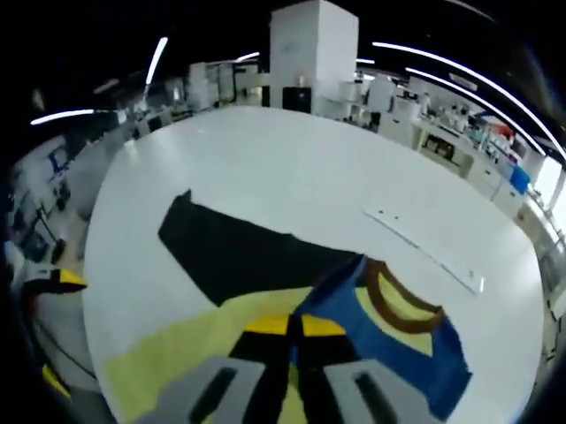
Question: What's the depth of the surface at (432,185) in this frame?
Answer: Roughly 0.440 m

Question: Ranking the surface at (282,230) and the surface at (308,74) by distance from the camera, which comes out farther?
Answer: The surface at (308,74)

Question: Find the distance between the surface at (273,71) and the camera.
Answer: Roughly 2.283 m

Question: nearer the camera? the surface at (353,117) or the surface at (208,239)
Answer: The surface at (208,239)

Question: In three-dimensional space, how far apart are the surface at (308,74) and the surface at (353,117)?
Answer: Roughly 0.929 m

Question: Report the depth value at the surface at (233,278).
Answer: Roughly 0.226 m

